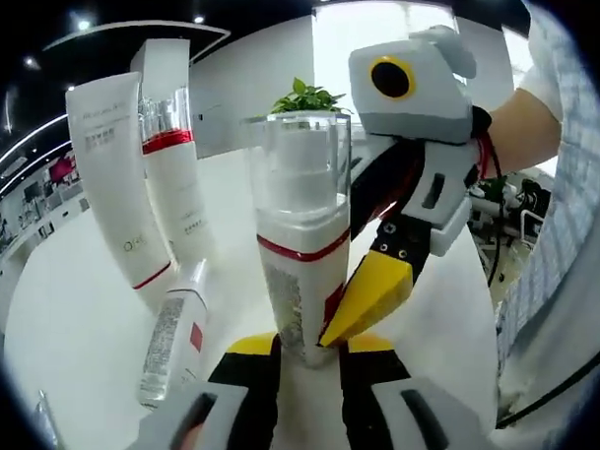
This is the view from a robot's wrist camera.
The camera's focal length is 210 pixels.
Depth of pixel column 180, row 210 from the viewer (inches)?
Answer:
6.0
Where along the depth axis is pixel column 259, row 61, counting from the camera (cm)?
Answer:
226.1
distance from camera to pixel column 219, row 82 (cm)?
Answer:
255.6
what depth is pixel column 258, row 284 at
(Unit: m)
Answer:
0.168
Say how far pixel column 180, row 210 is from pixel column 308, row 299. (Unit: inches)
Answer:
5.3
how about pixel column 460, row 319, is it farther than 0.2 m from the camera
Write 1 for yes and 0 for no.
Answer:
0
